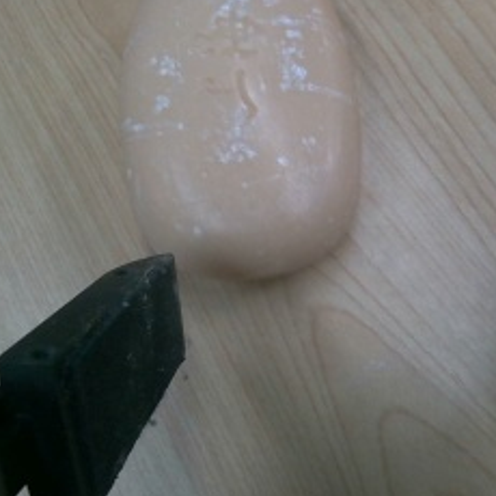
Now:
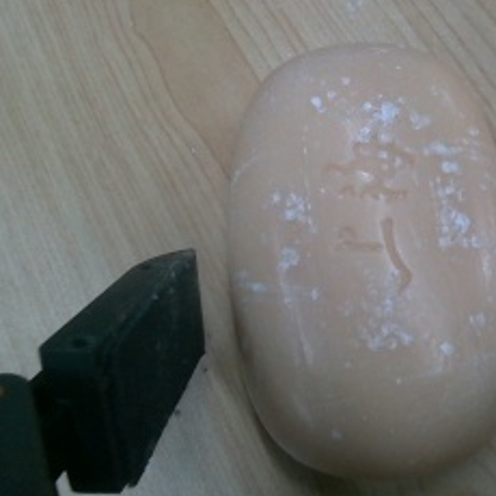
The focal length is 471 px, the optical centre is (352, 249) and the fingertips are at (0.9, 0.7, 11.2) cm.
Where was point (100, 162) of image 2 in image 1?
[22, 69]
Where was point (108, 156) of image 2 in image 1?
[28, 61]
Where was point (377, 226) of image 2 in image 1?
[232, 76]
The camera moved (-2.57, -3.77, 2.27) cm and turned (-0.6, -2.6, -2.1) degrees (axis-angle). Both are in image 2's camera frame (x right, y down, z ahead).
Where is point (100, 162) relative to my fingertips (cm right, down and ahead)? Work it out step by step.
In image 1: (22, 69)
Lens distortion: small
With the camera's turn undone = (22, 69) rotated by (0.6, 2.6, 2.1) degrees = (58, 57)
Parallax in y = 57 - 162 = -105 px
Pixels from centre = 57 - 249 = -192 px
Depth = (focal length * move down - pixels from centre * move ahead) / parallax = (471 * (-3.77) - (-192) * 2.27) / (-105) = (-1775.67 - (-435.84)) / (-105) = -1339.83 / (-105) = 12.8 cm
Right of the camera = (x - centre x) * depth / focal length = (100 - 352) * 12.8 / 471 = -6.8 cm
Down from the camera = (y - centre y) * depth / focal length = (162 - 249) * 12.8 / 471 = -2.4 cm
From the fingertips = (right, down, depth) - fingertips = (-6.8, -2.4, 12.8) - (0.9, 0.7, 11.2) = (-7.7, -3.1, 1.6) cm
Is that point where the fingertips would close? no
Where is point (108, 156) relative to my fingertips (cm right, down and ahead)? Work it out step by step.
In image 1: (28, 61)
Lens distortion: small
With the camera's turn undone = (28, 61) rotated by (0.6, 2.6, 2.1) degrees = (64, 50)
Parallax in y = 50 - 156 = -106 px
Pixels from centre = 50 - 249 = -199 px
Depth = (focal length * move down - pixels from centre * move ahead) / parallax = (471 * (-3.77) - (-199) * 2.27) / (-106) = (-1775.67 - (-451.73)) / (-106) = -1323.94 / (-106) = 12.5 cm
Right of the camera = (x - centre x) * depth / focal length = (108 - 352) * 12.5 / 471 = -6.5 cm
Down from the camera = (y - centre y) * depth / focal length = (156 - 249) * 12.5 / 471 = -2.5 cm
From the fingertips = (right, down, depth) - fingertips = (-6.5, -2.5, 12.5) - (0.9, 0.7, 11.2) = (-7.4, -3.2, 1.3) cm
Is that point where the fingertips would close? no
